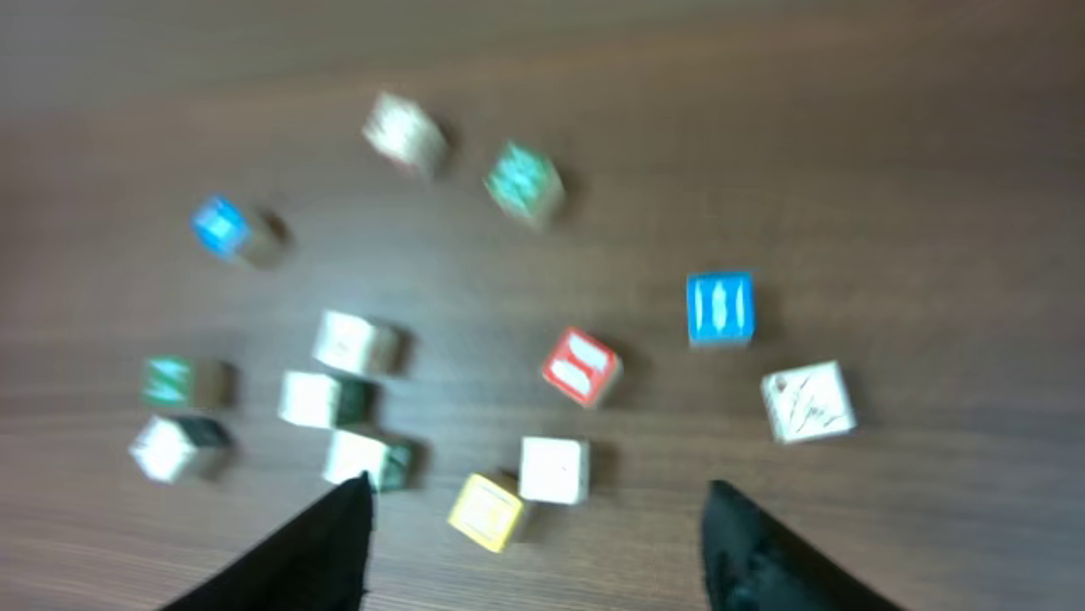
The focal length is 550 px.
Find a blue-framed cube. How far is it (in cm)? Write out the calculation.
Position in the image: (721, 289)
Endpoints: (719, 272), (723, 343)
Apparent size = √((723 − 719)² + (343 − 272)²) = 71 px
Real size ≈ 3.6 cm
Depth = focal length × real size ÷ apparent size = 550 × 3.6 ÷ 71 = 27.9 cm
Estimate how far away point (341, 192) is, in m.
0.384
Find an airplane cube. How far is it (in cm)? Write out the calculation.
Position in the image: (804, 391)
Endpoints: (768, 413), (847, 393)
Apparent size = √((847 − 768)² + (413 − 393)²) = 81 px
Real size ≈ 3.6 cm
Depth = focal length × real size ÷ apparent size = 550 × 3.6 ÷ 81 = 24.4 cm
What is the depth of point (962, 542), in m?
0.251
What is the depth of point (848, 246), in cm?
29.0
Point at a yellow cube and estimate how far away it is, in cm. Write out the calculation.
Position in the image: (487, 511)
Endpoints: (460, 495), (519, 524)
Apparent size = √((519 − 460)² + (524 − 495)²) = 66 px
Real size ≈ 3.4 cm
Depth = focal length × real size ÷ apparent size = 550 × 3.4 ÷ 66 = 28.3 cm
